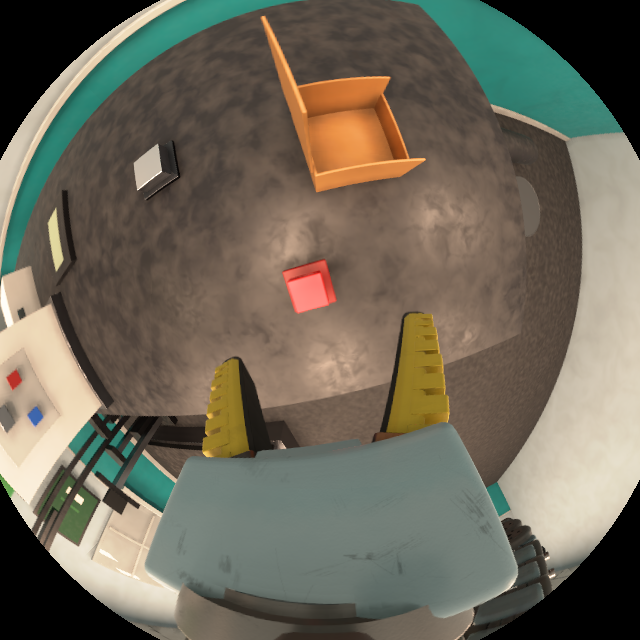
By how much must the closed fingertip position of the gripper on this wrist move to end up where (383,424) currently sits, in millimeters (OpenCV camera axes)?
(19, 11, -77)

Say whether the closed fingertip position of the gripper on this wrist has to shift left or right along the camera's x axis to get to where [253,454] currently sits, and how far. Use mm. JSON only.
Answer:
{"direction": "left", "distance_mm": 24}

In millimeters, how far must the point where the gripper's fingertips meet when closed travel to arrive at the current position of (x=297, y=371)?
286

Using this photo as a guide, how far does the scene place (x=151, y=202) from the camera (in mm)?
278

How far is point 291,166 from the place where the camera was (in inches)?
10.75

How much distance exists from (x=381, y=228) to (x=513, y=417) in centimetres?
329.2

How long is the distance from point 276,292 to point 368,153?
0.28 m

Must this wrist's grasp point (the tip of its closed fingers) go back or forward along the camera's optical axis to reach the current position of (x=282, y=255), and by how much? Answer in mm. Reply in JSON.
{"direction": "forward", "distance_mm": 189}

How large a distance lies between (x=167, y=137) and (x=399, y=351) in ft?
1.66

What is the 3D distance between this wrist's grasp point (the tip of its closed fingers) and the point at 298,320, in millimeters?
235

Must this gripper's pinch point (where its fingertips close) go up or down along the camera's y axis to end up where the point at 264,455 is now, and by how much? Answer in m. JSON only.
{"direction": "down", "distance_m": 0.017}

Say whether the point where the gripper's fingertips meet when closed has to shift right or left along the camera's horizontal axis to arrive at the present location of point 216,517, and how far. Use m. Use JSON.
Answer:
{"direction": "left", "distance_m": 0.026}

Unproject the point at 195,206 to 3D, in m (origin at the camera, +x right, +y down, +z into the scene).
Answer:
(-0.213, -0.194, 0.291)

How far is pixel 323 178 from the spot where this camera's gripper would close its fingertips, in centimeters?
20.7

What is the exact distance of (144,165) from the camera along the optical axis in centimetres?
21.6

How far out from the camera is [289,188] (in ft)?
0.94

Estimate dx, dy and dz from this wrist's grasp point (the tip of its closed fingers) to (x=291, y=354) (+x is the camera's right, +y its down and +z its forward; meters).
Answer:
(-0.055, 0.042, 0.257)

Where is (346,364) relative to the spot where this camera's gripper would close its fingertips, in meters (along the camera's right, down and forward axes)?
(0.049, 0.062, 0.265)

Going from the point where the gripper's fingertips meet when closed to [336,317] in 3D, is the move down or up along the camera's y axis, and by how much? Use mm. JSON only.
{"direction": "up", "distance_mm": 27}

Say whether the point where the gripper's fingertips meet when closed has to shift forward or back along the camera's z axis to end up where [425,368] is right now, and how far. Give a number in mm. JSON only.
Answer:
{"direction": "back", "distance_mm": 62}
